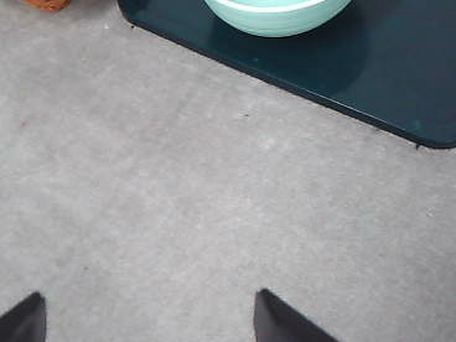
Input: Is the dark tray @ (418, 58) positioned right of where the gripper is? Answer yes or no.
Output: Yes
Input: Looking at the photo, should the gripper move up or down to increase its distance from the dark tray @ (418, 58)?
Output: down
